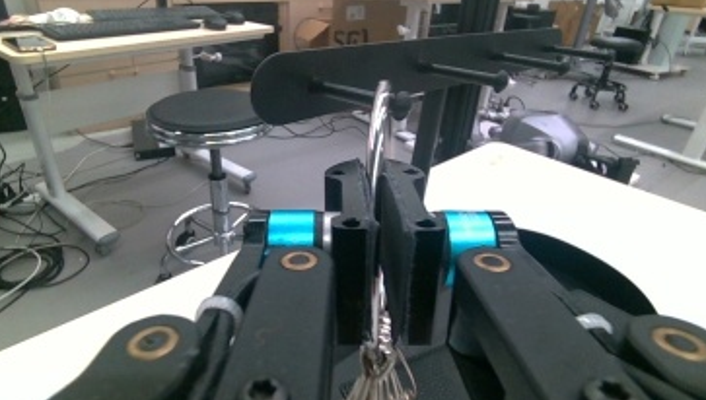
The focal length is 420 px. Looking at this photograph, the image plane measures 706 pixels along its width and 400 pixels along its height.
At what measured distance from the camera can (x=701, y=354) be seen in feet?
0.184

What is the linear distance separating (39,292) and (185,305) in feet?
3.764

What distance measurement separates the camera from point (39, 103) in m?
1.298

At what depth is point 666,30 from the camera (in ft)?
12.018

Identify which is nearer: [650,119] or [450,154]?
[450,154]

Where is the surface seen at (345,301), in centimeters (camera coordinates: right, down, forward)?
(-0.2, 2.1, 8.7)

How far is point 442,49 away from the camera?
0.203 m

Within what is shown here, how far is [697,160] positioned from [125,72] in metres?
2.647

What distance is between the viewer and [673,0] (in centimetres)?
201.0

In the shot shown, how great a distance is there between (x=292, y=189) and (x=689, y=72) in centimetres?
422.3

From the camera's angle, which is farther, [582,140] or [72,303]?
[582,140]

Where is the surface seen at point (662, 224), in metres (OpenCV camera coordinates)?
(0.324, 0.025, 0.455)

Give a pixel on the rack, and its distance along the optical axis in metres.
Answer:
[331,68], 0.157 metres

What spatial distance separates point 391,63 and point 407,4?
6.593 ft

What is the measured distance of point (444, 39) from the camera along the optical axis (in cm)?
20.1

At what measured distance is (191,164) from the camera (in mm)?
1891

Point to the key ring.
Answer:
(374, 144)

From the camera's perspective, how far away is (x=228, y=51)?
2.374 meters

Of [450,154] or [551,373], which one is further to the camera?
[450,154]
